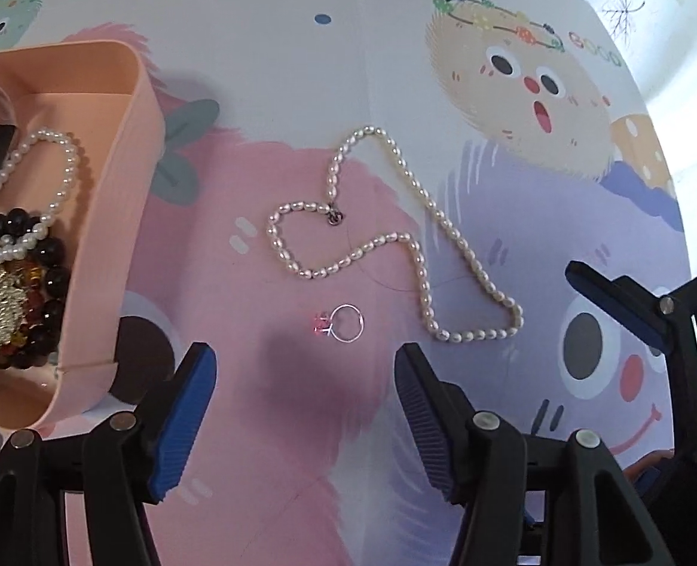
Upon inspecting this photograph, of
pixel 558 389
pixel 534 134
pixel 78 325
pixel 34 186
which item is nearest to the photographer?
pixel 78 325

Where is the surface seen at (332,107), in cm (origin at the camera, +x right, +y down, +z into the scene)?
(-0.7, -9.4, 18.2)

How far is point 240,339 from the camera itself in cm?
15.8

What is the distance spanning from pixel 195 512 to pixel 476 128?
10.24 inches

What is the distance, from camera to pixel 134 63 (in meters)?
0.122

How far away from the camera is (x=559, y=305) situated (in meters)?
0.195

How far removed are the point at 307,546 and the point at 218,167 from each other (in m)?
0.197

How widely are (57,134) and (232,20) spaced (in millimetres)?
129

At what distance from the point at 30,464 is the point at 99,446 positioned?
1.8 centimetres

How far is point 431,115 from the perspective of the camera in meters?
0.194

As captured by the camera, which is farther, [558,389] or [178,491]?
[558,389]

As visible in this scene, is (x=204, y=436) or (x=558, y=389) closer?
(x=204, y=436)

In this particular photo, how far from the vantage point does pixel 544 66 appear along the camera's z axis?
226 millimetres

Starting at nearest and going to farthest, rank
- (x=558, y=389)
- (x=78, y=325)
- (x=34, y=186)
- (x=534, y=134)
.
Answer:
(x=78, y=325), (x=34, y=186), (x=558, y=389), (x=534, y=134)

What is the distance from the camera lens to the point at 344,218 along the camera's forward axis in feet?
0.572

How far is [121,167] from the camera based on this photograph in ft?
0.397

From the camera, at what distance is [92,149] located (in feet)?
0.493

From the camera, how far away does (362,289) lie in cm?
17.2

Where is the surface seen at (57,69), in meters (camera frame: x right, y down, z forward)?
(-0.156, -0.114, 0.126)

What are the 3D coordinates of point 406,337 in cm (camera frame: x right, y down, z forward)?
(2.8, 2.6, 17.3)

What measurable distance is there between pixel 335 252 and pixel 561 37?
30.3 cm

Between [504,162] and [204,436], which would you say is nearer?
[204,436]

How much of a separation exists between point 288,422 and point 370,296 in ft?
0.228
